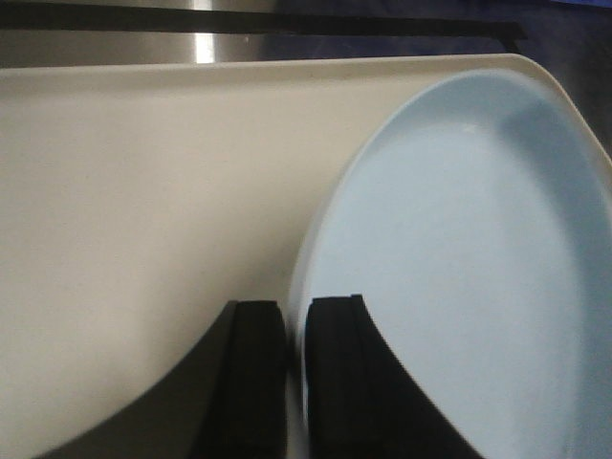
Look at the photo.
- From where this photo was taken, how far away is the spot at pixel (513, 213)? Measure in cm. Number only.
= 17.5
- Along the viewing direction, how far away is the spot at pixel (424, 76)? Measure in cm. Number only.
= 30.2
- The spot at pixel (213, 334) is how far from the spot at pixel (18, 107)? Measure in cm. Number only.
= 14.5
- What's the depth to the spot at pixel (371, 15)? Measure in cm. Number only.
= 31.5
- Of the two, the spot at pixel (345, 396) and the spot at pixel (460, 27), which is closest to the camera?
= spot at pixel (345, 396)
